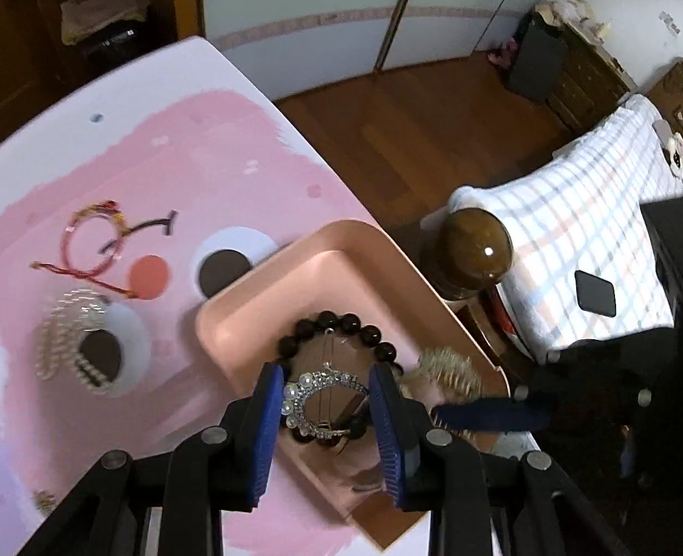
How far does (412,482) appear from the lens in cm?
6.6

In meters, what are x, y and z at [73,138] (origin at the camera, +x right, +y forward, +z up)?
(-0.266, 0.239, 0.145)

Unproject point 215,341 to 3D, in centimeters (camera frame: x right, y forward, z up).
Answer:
(-8.2, 20.7, -4.1)

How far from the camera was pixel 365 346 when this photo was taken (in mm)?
229

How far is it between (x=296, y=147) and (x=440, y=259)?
25.0cm

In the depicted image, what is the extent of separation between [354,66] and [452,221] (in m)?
1.12

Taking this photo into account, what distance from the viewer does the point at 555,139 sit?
4.985ft

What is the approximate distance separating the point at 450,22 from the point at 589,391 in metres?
1.71

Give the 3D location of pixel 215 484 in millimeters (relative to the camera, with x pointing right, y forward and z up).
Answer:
(-27, 61, -46)

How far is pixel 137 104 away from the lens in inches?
10.44

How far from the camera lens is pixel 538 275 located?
0.46 m

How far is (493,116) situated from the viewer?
1.43 m

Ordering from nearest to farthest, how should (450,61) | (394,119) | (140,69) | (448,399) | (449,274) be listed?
(448,399)
(140,69)
(449,274)
(394,119)
(450,61)

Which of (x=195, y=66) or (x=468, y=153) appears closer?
(x=195, y=66)

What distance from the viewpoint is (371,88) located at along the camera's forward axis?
128.8 cm

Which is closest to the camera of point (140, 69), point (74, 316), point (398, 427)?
point (398, 427)

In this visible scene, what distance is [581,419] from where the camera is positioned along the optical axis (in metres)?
0.11

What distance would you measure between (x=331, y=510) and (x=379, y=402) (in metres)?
0.15

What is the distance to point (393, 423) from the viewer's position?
0.274ft

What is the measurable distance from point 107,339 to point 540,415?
265mm

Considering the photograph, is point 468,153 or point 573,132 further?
point 573,132

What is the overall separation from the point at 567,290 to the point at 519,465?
1.880 feet

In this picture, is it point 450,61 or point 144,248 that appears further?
point 450,61
